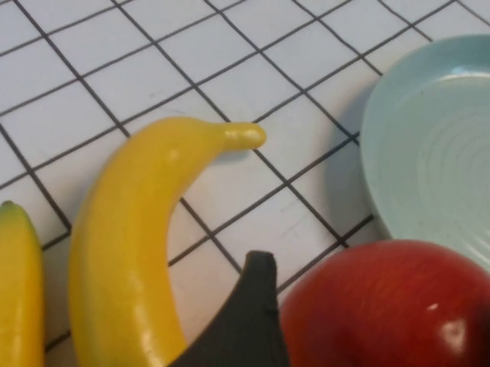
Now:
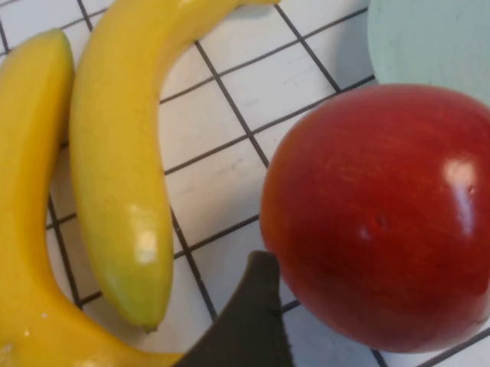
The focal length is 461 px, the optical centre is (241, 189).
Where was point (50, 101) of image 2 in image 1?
[34, 309]
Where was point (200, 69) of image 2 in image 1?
[191, 229]
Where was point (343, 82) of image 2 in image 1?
[341, 228]
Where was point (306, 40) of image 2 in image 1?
[292, 183]
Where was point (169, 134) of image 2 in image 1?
[176, 315]
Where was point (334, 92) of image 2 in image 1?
[335, 240]
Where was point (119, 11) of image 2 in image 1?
[112, 195]
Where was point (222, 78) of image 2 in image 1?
[217, 236]
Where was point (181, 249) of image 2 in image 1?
out of view
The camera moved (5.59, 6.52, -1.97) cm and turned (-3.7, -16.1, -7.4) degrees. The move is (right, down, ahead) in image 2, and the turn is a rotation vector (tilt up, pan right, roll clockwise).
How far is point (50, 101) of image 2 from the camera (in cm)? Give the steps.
In image 1: (34, 309)
Lens distortion: small
Corrected for the turn = (34, 309) rotated by (3.7, 16.1, 7.4) degrees = (167, 252)
Parallax in y = 252 − 101 = 151 px
Pixels from centre = 252 − 189 = 63 px
Depth = (focal length × move down − pixels from centre × move ahead) ÷ parallax = (461 × 6.52 − 63 × (-1.97)) ÷ 151 = (3005.72 − (-124.11)) ÷ 151 = 3129.83 ÷ 151 = 20.7 cm
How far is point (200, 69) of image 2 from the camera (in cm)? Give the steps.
In image 1: (191, 229)
Lens distortion: small
Corrected for the turn = (191, 229) rotated by (3.7, 16.1, 7.4) degrees = (318, 201)
Parallax in y = 201 − 69 = 132 px
Pixels from centre = 201 − 189 = 12 px
Depth = (focal length × move down − pixels from centre × move ahead) ÷ parallax = (461 × 6.52 − 12 × (-1.97)) ÷ 132 = (3005.72 − (-23.64)) ÷ 132 = 3029.36 ÷ 132 = 22.9 cm
